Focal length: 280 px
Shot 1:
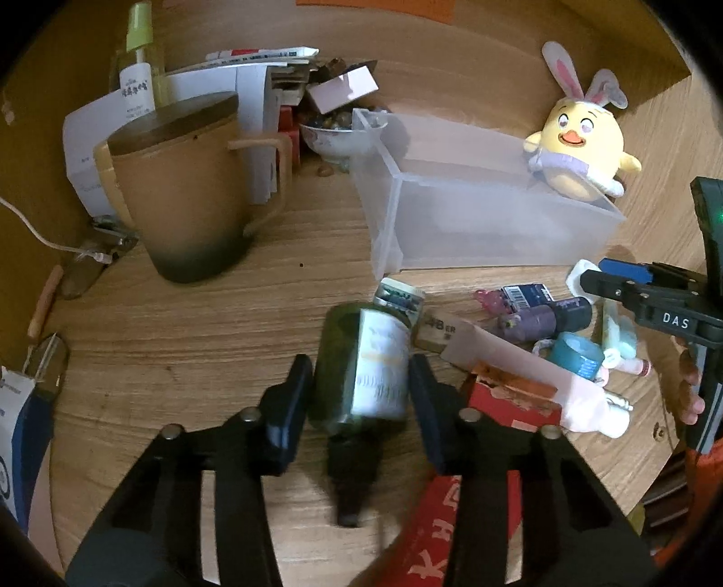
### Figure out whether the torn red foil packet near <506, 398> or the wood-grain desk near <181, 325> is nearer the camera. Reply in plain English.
In the comparison between the wood-grain desk near <181, 325> and the torn red foil packet near <506, 398>, the closer to the camera is the torn red foil packet.

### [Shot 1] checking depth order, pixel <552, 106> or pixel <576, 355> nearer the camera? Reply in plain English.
When pixel <552, 106> and pixel <576, 355> are compared by distance to the camera, the closer is pixel <576, 355>.

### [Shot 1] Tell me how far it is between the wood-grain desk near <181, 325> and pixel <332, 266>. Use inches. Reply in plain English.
The vector from the wood-grain desk near <181, 325> to pixel <332, 266> has a length of 4.5 inches.

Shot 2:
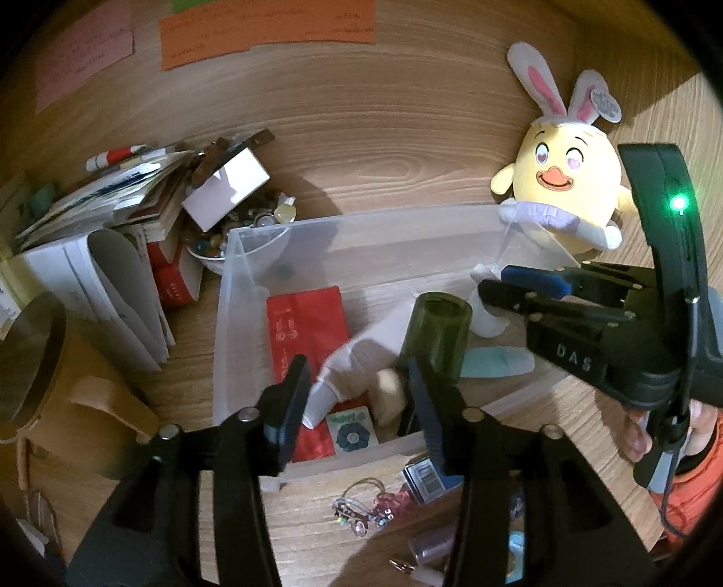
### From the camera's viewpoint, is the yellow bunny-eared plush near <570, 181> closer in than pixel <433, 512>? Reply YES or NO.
NO

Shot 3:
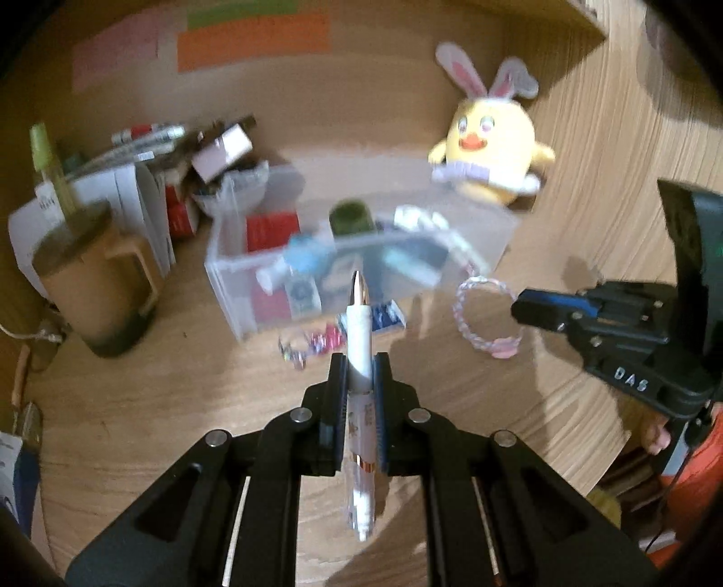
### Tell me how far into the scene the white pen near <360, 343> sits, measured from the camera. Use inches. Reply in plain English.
From the viewpoint of this photo, the white pen near <360, 343> is 4.5 inches away.

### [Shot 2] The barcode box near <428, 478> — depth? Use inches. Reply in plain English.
The z-distance from the camera to the barcode box near <428, 478> is 5.4 inches.

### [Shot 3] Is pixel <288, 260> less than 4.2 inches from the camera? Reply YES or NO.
NO

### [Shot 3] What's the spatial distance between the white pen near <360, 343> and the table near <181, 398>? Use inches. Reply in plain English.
The white pen near <360, 343> and the table near <181, 398> are 6.0 inches apart.

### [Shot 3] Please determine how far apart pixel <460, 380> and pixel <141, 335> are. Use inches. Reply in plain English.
As the crow flies, pixel <460, 380> to pixel <141, 335> is 10.9 inches.

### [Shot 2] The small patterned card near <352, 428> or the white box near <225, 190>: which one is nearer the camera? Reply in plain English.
Measured from the camera, the closer of the small patterned card near <352, 428> and the white box near <225, 190> is the small patterned card.

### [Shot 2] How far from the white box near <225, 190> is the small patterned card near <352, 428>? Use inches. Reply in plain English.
Between the small patterned card near <352, 428> and the white box near <225, 190>, the distance is 7.8 inches.

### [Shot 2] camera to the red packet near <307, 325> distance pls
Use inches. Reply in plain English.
Seen from the camera, the red packet near <307, 325> lies at a depth of 7.4 inches.

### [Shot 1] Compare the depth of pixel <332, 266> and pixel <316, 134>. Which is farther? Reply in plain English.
Of pixel <332, 266> and pixel <316, 134>, the one farther from the camera is pixel <316, 134>.

